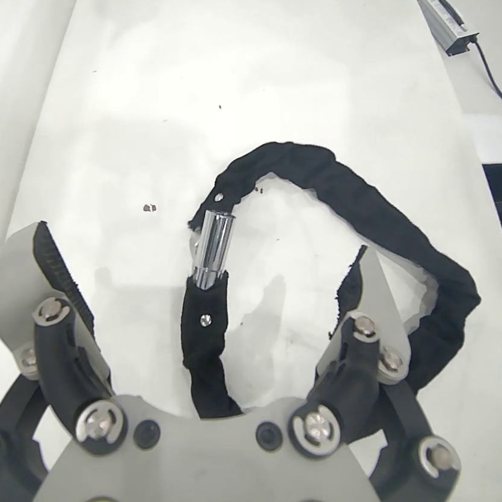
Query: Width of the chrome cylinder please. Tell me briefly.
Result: Close to 0.7 in.
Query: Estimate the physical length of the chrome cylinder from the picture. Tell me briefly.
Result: 1.8 in or so.
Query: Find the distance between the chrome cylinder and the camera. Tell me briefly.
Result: Close to 6.6 in.
